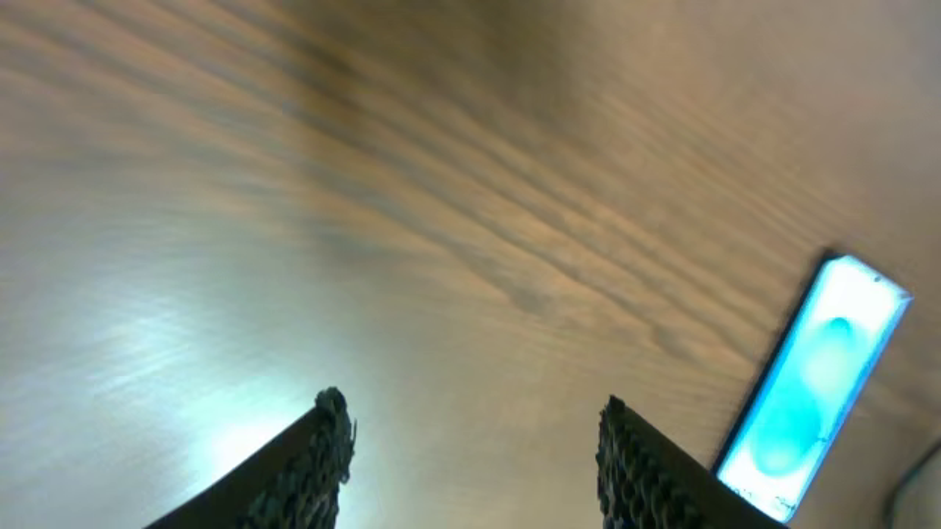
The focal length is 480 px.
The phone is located 11.4 inches from the end effector's fingertips.
